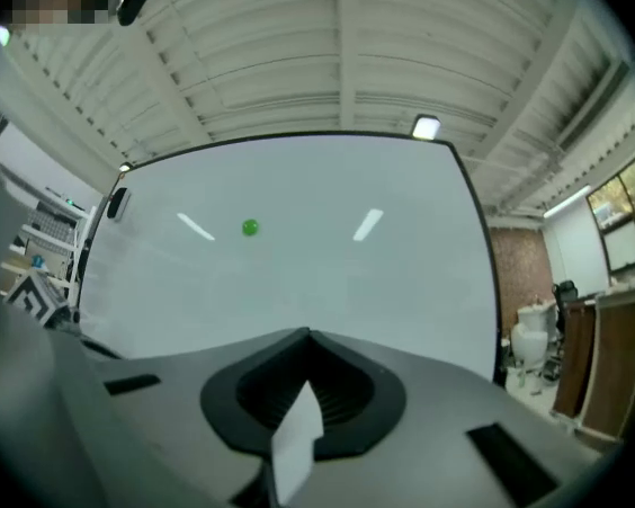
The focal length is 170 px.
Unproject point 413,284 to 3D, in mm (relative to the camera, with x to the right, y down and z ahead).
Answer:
(166, 54, 275)

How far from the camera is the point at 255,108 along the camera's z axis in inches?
47.83

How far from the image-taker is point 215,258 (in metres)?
0.296

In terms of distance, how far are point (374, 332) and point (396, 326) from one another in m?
0.039

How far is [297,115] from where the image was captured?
1.327m

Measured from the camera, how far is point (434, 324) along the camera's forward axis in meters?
0.256

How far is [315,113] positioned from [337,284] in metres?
1.717

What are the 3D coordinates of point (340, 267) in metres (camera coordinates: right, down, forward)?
(0.039, 0.023, 0.287)

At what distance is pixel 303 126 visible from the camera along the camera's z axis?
1459mm

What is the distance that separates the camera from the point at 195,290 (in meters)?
0.280

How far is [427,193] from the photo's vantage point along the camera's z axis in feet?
1.057

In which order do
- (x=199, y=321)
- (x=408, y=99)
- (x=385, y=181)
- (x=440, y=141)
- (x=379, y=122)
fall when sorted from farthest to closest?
1. (x=379, y=122)
2. (x=408, y=99)
3. (x=440, y=141)
4. (x=385, y=181)
5. (x=199, y=321)

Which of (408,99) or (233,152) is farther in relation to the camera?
(408,99)

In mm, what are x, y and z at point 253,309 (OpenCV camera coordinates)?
(-106, 95, 271)

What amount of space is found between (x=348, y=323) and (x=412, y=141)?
18.45 inches

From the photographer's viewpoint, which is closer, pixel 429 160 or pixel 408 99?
pixel 429 160

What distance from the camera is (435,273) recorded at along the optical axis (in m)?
0.279

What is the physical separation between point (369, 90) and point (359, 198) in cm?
152.6

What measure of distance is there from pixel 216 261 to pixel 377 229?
0.310m

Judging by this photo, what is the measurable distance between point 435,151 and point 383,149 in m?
0.153

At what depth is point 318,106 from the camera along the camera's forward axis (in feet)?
4.057

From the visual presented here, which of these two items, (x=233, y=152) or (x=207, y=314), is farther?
(x=233, y=152)

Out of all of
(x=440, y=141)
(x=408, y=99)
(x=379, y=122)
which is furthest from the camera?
(x=379, y=122)
